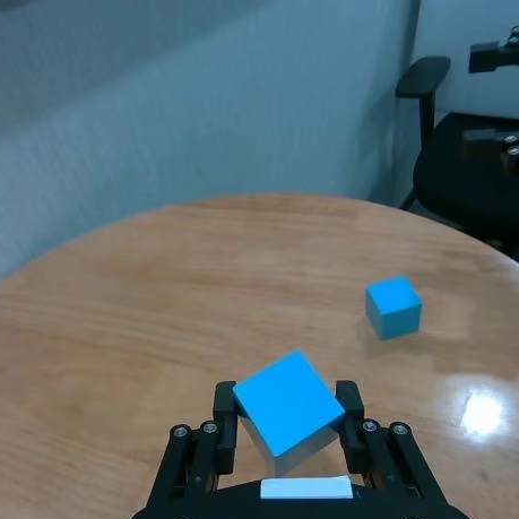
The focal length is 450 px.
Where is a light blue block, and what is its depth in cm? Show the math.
Pixel: (293, 413)
Edges: (265, 368), (313, 453)
Size in the image = sqrt((313 - 265)^2 + (453 - 368)^2) = 98 px
True size ≈ 3.5 cm
Distance from the camera = focal length * true size / size in the image = 450 * 3.5 / 98 = 16.1 cm
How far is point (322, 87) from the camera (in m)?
0.885
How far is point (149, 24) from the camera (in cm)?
51.3
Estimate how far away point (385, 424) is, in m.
0.281
